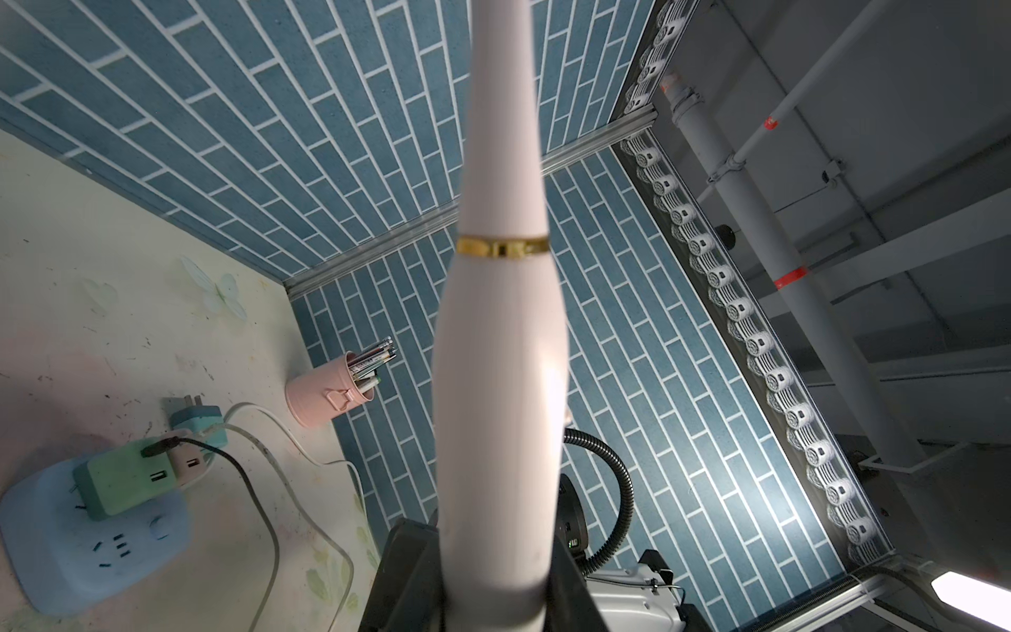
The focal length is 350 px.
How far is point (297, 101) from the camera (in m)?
0.460
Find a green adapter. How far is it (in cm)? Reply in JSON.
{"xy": [121, 479], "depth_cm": 24.7}
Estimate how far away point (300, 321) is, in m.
0.788
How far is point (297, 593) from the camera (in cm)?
44.2
